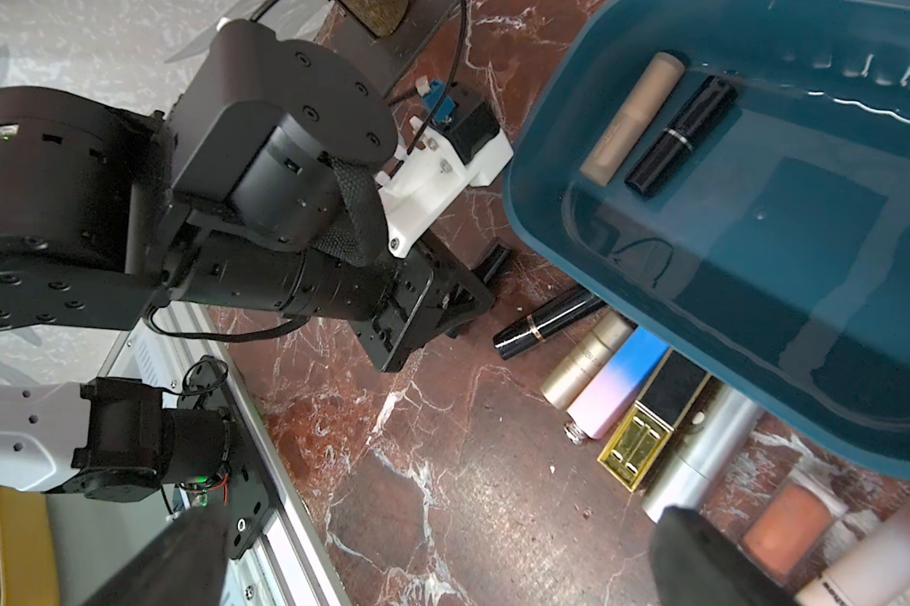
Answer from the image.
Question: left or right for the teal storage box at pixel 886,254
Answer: right

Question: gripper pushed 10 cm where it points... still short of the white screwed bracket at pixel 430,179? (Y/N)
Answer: Y

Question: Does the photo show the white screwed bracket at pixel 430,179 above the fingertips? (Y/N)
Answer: Y

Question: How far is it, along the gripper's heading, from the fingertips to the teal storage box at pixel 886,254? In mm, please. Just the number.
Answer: 148

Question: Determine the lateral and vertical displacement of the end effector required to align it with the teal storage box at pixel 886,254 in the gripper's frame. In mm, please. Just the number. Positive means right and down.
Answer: [215, 20]

